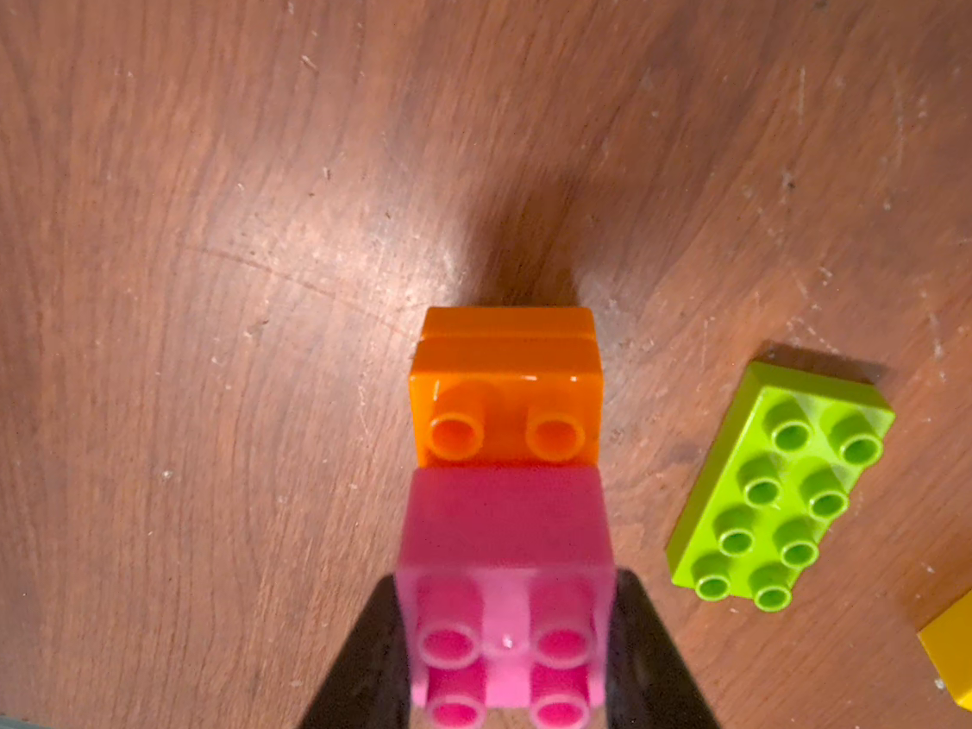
Question: If the pink brick seen at x=504, y=578 were turned to face the long green brick seen at x=804, y=427, would it be facing to the right or left in the photo?
Answer: Right.

Question: If someone pokes the left side of the long green brick seen at x=804, y=427 from the camera's perspective, does it slide closer or farther with respect to the pink brick seen at x=504, y=578?
Answer: Farther.

Question: Does reaching the pink brick seen at x=504, y=578 with the camera take a longer move than reaching the long green brick seen at x=804, y=427?
Answer: No.

